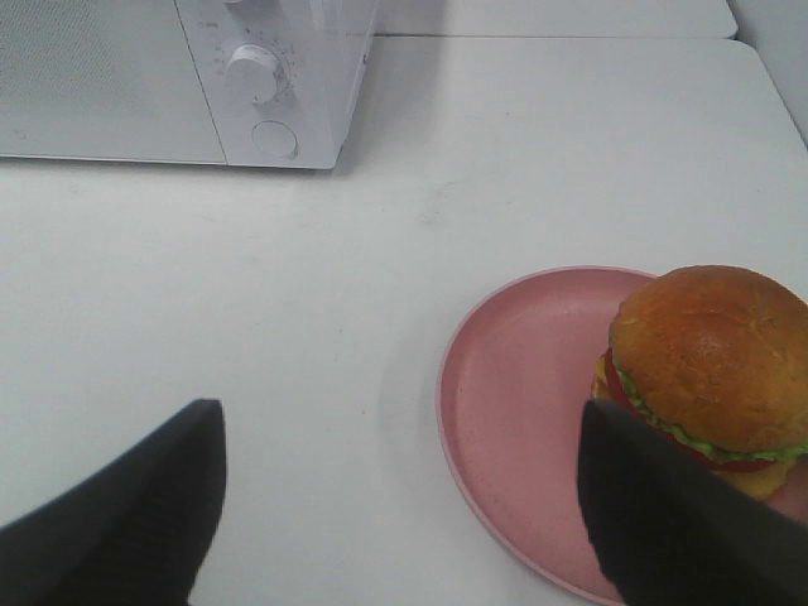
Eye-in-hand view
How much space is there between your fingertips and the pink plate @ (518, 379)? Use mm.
291 mm
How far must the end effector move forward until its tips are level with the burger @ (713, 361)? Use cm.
15.3 cm
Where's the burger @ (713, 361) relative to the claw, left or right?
right
